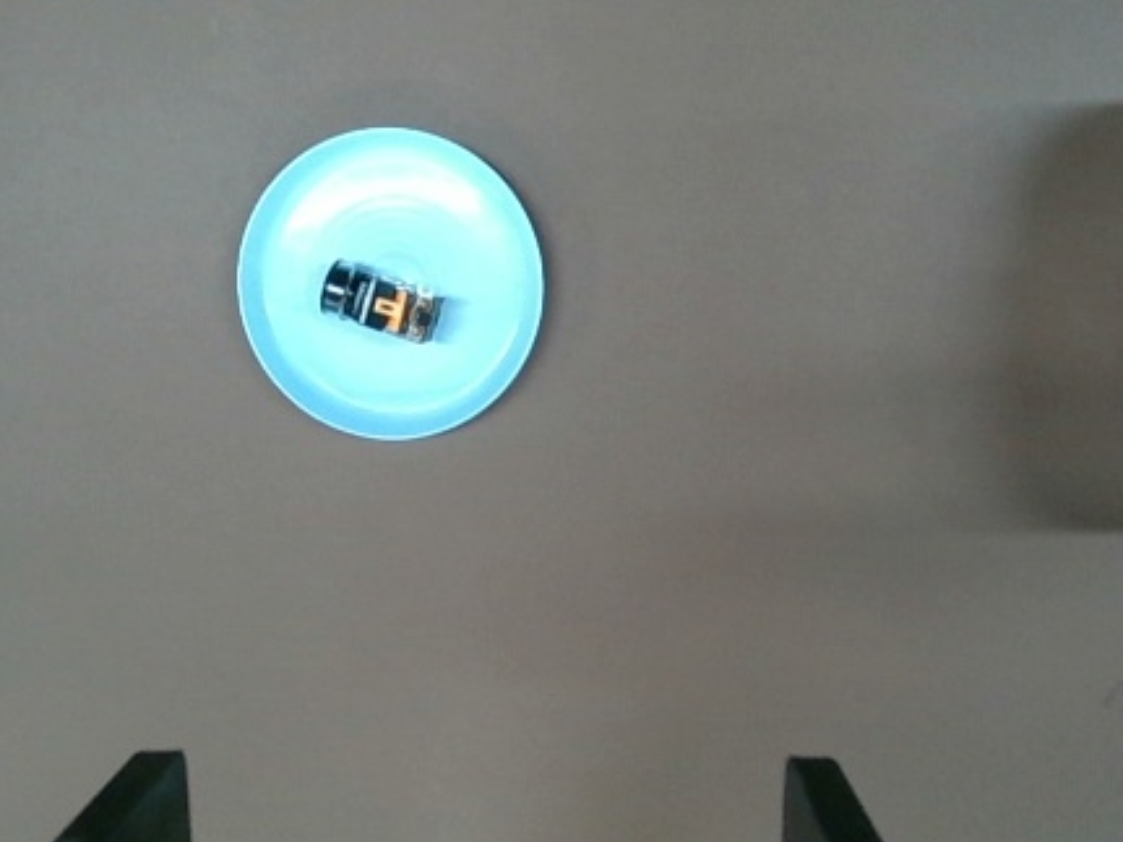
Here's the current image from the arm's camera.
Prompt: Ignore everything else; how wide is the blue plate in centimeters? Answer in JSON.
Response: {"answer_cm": 18.5}

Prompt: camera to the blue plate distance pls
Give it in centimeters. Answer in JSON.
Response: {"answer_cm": 60.7}

